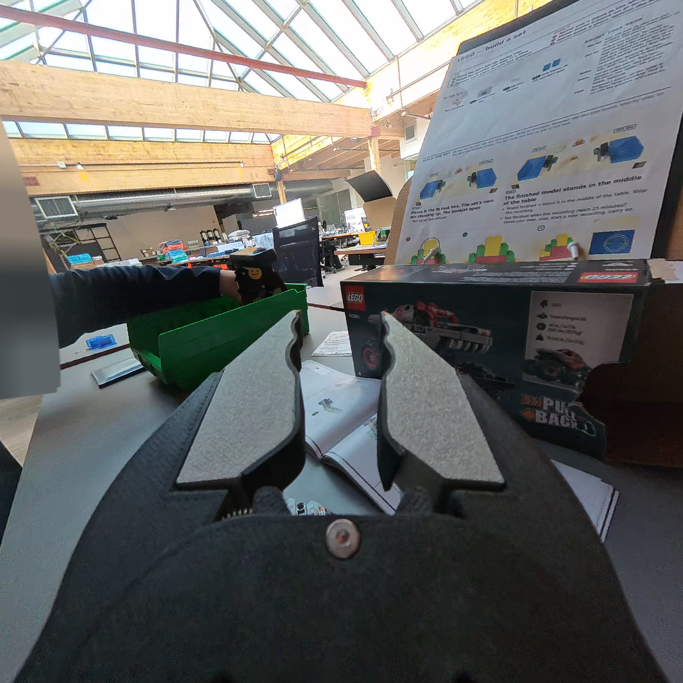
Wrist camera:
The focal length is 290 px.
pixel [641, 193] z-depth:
0.278m
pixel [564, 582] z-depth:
0.048m
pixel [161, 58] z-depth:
4.885m
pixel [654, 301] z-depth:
0.226m
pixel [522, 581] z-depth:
0.045m
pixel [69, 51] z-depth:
4.127m
